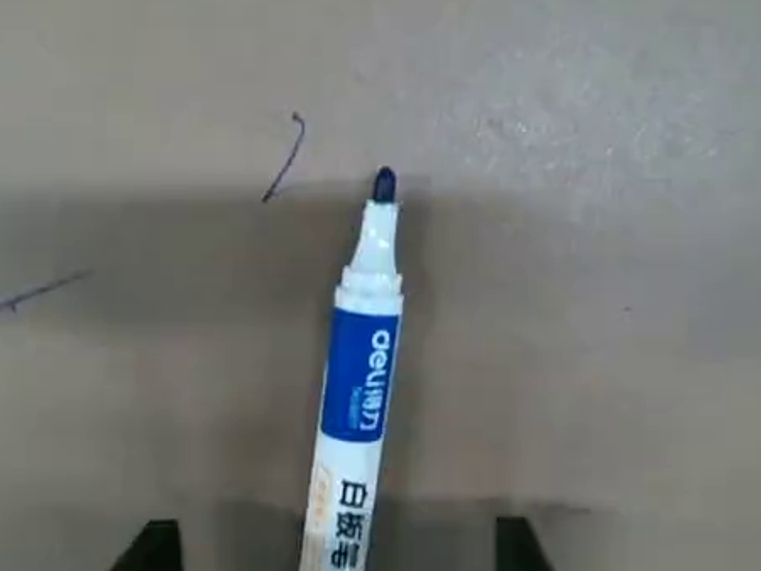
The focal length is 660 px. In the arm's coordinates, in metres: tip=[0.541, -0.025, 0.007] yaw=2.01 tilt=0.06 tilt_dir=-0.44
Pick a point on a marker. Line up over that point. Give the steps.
Marker: pixel (361, 367)
Spot straight below the gripper: (343, 532)
Gap right in the image ~ 0.006 m
Gap up in the image ~ 0.044 m
Image right, in the arm's axes = (cos(yaw), sin(yaw)) = (cos(2.01), sin(2.01)) = (-0.425, 0.905)
Image up, in the arm's axes = (-sin(yaw), cos(yaw)) = (-0.905, -0.425)
Move = gap right * image right + gap up * image up = 0.006 * (-0.425, 0.905) + 0.044 * (-0.905, -0.425) = (-0.042, -0.013) m
Goal = tip + move = (0.541, -0.025) + (-0.042, -0.013) = (0.499, -0.038) m
Distance to move = sqrt((-0.042)**2 + (-0.013)**2) = 0.044 m
Already lined up (within 0.02 m)? 0.044 >= 0.02, so no
